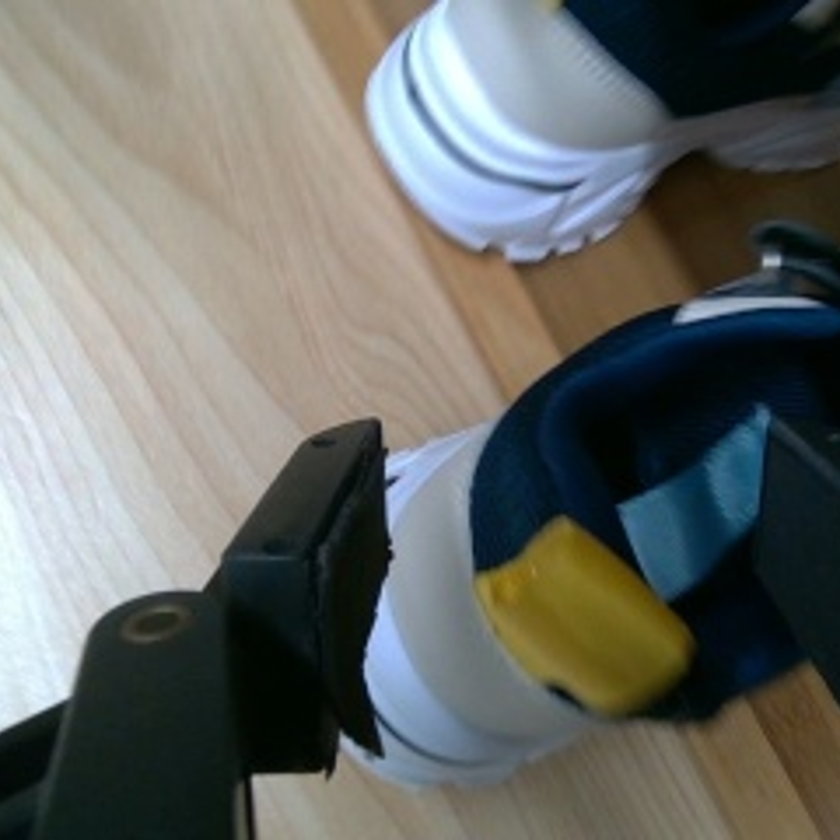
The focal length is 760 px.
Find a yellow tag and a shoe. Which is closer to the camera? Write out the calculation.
Yellow tag: pixel (596, 638), depth ≈ 10.9 cm
Shoe: pixel (540, 99), depth ≈ 19.2 cm
Comparison: 10.9 < 19.2
Closer to the camera: yellow tag
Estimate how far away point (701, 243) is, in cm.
26.2
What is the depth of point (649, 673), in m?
0.110
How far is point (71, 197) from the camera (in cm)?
21.4
